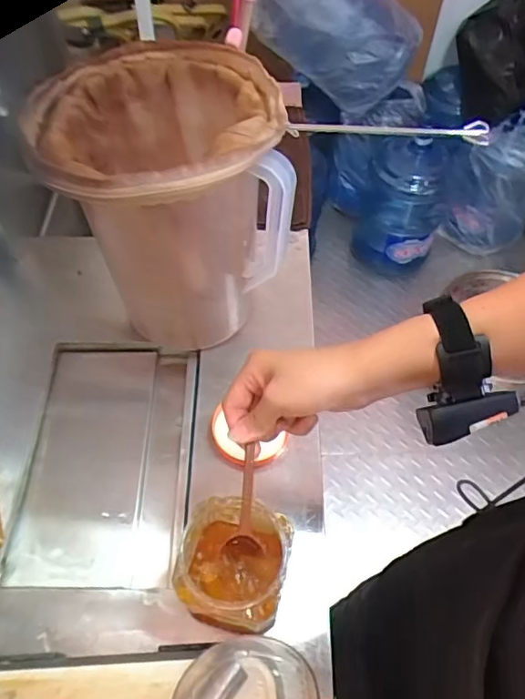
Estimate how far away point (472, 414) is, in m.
0.393
